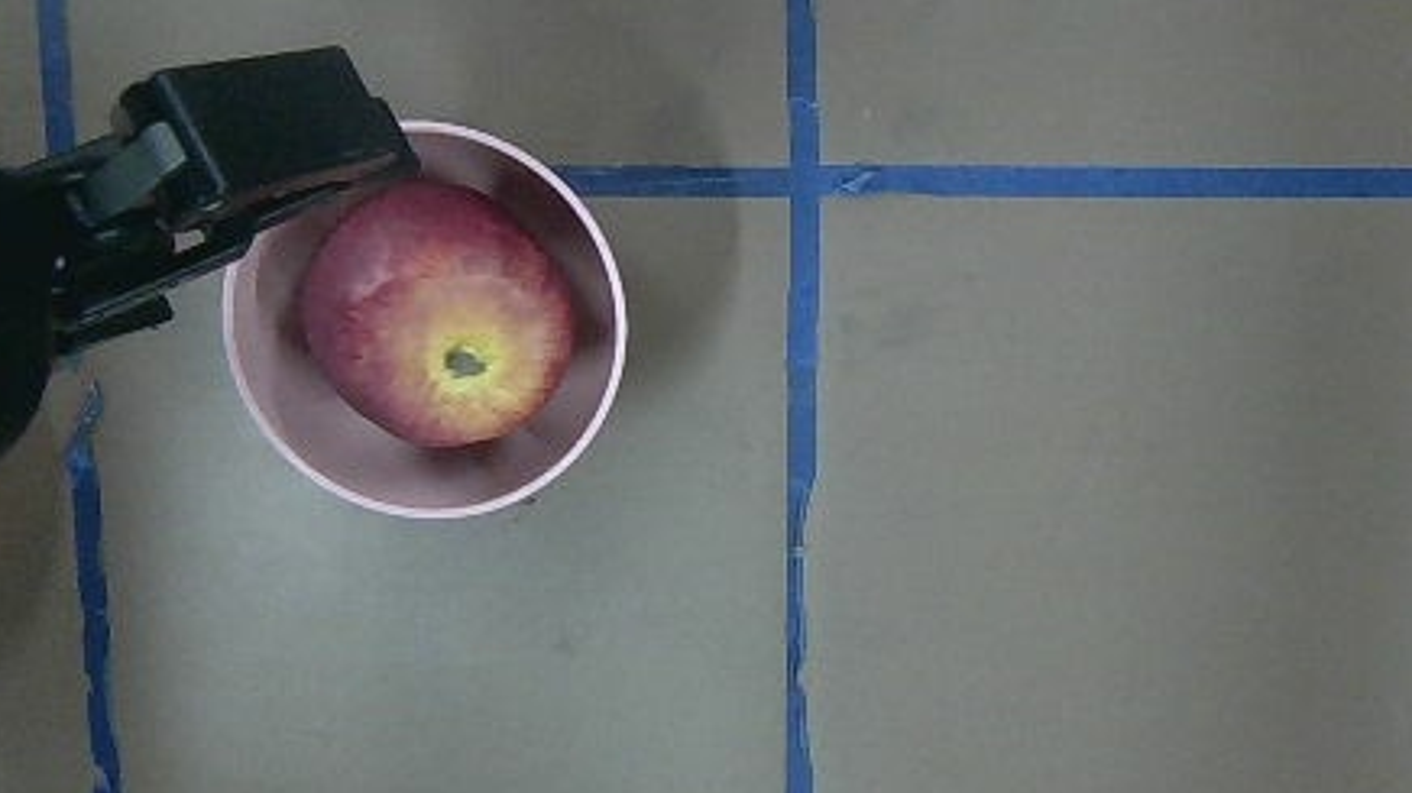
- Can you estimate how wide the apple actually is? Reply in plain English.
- I'd estimate 81 millimeters.
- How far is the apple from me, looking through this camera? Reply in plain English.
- Maybe 445 millimeters.
